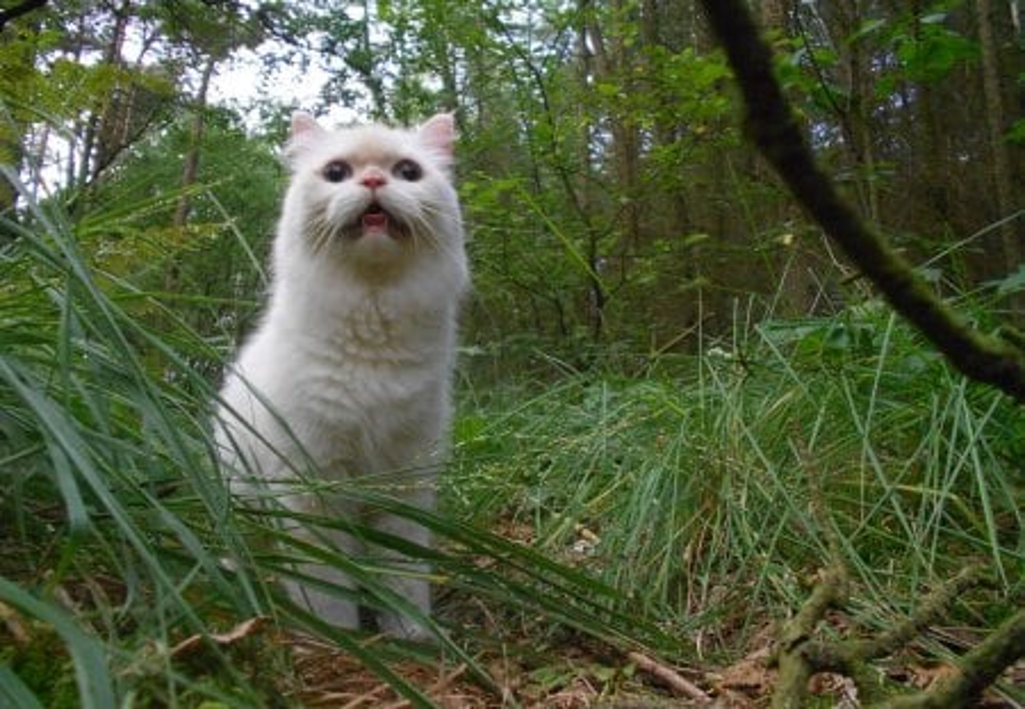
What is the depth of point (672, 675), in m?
0.39
